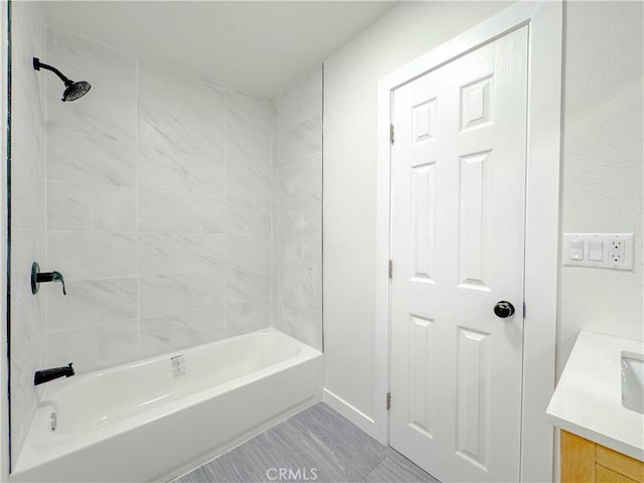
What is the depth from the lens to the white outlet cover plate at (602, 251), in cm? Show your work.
Edges: (562, 251), (633, 251)
Physical span across the line of sight ≈ 24.0 cm
Span in pixels = 633 − 562 = 71 px
Focal length ≈ 280 px
Distance from the camera = focal length × physical span ÷ span in pixels = 280 × 24.0 ÷ 71 = 94.6 cm
